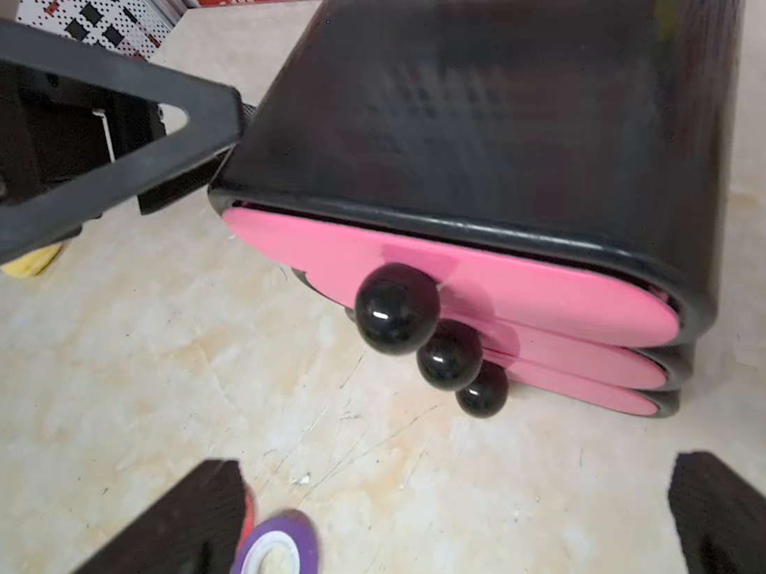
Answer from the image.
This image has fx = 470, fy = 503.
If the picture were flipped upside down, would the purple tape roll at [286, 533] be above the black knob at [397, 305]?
yes

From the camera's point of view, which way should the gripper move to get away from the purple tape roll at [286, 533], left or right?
right

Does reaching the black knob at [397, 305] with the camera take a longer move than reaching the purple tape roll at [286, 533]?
no

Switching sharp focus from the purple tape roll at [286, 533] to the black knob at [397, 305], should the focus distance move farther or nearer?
nearer

